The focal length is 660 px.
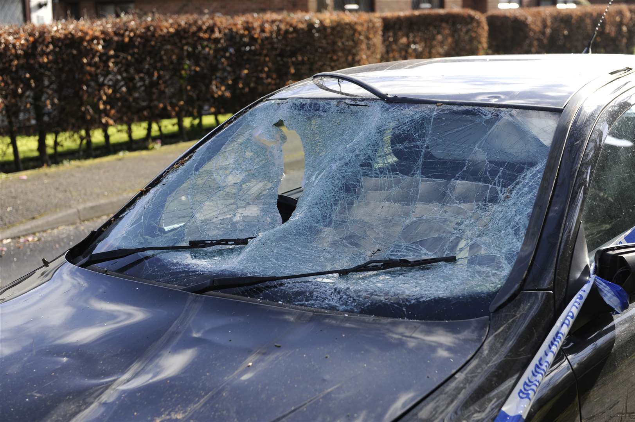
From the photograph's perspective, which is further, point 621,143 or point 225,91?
point 225,91

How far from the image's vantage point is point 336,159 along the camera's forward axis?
2.58m

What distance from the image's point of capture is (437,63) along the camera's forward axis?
2.98 metres

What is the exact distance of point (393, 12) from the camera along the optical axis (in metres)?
18.5

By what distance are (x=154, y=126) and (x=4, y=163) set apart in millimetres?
3379

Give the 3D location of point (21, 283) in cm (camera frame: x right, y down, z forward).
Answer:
(-114, 28, 253)

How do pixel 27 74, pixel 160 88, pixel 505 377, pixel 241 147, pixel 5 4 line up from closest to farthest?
pixel 505 377 → pixel 241 147 → pixel 27 74 → pixel 160 88 → pixel 5 4

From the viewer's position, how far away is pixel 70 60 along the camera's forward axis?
9.00m

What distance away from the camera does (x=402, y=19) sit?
14.9m

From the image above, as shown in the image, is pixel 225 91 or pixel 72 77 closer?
pixel 72 77

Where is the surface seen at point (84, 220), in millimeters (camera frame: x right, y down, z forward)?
(-2546, 109, 7156)

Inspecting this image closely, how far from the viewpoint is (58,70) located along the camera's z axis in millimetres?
8961

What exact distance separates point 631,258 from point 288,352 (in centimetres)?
102

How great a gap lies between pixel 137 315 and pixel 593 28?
2094cm

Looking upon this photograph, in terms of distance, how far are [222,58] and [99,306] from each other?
904 cm

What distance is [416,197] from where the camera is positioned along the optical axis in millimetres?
2340

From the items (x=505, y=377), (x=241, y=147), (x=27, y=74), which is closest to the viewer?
(x=505, y=377)

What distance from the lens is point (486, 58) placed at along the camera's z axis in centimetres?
306

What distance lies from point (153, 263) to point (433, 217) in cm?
102

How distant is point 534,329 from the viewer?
5.74 ft

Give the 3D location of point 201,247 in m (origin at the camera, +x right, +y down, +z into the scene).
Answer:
(-0.44, 0.14, 2.50)

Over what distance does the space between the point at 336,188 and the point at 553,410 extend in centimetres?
115

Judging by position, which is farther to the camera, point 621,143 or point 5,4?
point 5,4
